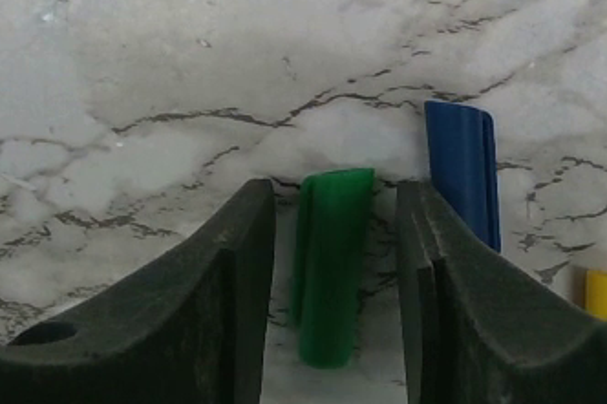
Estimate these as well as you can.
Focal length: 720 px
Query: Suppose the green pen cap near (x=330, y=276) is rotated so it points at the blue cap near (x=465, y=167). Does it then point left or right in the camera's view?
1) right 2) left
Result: 1
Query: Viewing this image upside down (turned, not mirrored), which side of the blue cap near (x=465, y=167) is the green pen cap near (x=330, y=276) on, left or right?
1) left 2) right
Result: 2
